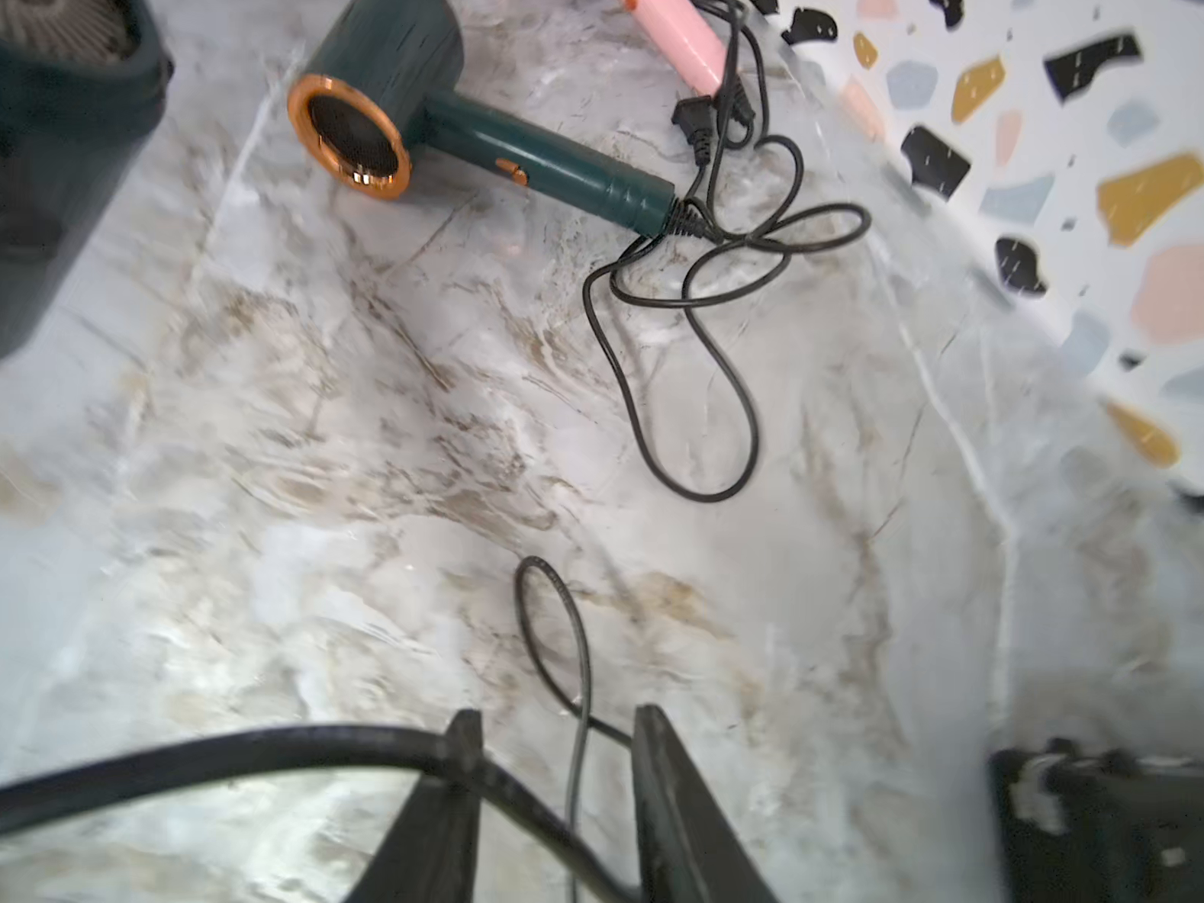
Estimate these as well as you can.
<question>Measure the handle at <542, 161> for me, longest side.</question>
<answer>That's around 16.1 cm.</answer>
